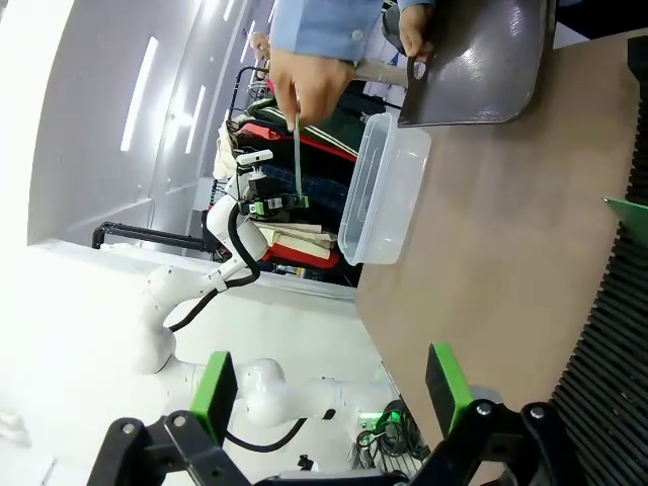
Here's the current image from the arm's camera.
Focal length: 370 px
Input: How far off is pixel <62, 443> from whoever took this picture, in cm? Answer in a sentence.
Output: From the lens, pixel <62, 443> is about 205.5cm away.
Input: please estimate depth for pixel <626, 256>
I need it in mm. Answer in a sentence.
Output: In camera coordinates, pixel <626, 256> has a depth of 226mm.
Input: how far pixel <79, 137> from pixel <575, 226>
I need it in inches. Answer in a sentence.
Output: A straight line from pixel <79, 137> to pixel <575, 226> would be 108.2in long.
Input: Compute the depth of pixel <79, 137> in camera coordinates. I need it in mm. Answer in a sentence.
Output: In this image, the depth of pixel <79, 137> is roughly 2061mm.
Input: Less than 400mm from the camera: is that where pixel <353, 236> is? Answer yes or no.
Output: No
